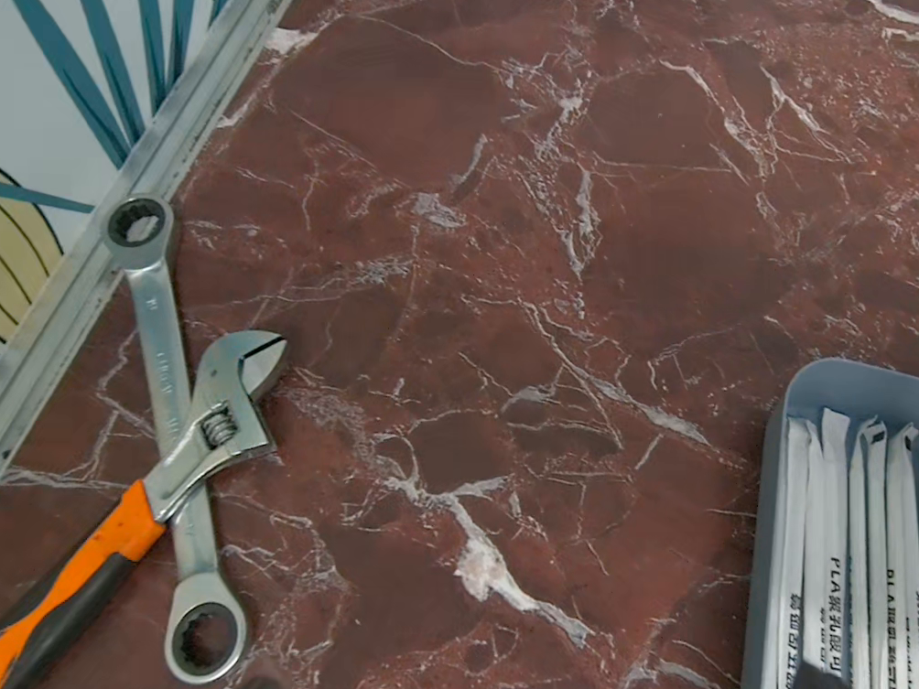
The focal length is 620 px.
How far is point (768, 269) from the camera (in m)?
0.342
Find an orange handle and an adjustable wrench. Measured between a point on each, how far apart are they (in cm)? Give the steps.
Orange handle: pixel (61, 604), depth: about 25.1 cm
Adjustable wrench: pixel (1, 669), depth: about 24.2 cm
Difference in the image plane: about 2.6 cm
Depth difference = 25.1 - 24.2 = 0.9 cm
Distance = sqrt(difference in the image plane^2 + depth difference^2) = sqrt(2.6^2 + 0.9^2) = 2.8 cm
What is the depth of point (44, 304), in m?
0.341
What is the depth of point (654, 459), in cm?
29.9
